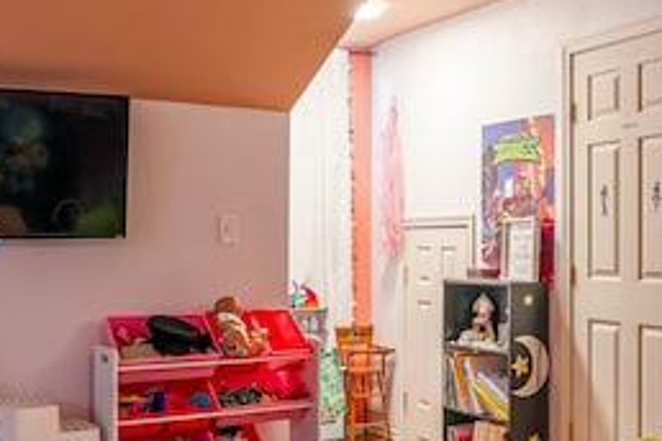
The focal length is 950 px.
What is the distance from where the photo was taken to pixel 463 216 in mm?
5309

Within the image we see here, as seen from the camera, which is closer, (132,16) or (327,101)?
(132,16)

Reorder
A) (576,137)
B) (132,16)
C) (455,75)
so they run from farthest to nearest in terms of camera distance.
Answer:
(455,75) → (576,137) → (132,16)

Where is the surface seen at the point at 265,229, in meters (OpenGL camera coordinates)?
(-0.29, -0.04, -4.36)

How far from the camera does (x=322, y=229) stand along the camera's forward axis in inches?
237

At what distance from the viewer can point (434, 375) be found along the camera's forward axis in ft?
17.9

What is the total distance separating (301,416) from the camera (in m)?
4.18

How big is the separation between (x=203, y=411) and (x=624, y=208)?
79.8 inches

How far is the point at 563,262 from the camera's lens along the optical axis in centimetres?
456

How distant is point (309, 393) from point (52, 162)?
4.69ft

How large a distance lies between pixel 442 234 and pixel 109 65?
2.29 meters

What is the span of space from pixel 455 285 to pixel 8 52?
8.21 ft

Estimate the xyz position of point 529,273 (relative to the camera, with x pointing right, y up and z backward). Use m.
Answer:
(1.00, -0.26, -4.69)

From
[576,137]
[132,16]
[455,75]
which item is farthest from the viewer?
[455,75]

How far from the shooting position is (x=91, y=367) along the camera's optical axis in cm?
399

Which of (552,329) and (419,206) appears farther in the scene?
(419,206)

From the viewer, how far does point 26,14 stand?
3.61 meters

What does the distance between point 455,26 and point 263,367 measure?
231 centimetres

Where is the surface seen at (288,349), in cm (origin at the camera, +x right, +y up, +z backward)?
(-18, -57, -418)

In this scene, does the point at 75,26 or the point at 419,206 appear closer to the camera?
the point at 75,26

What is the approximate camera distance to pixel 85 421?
388 centimetres

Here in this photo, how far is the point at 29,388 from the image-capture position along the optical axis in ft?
12.8

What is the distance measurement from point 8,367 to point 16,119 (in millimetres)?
978
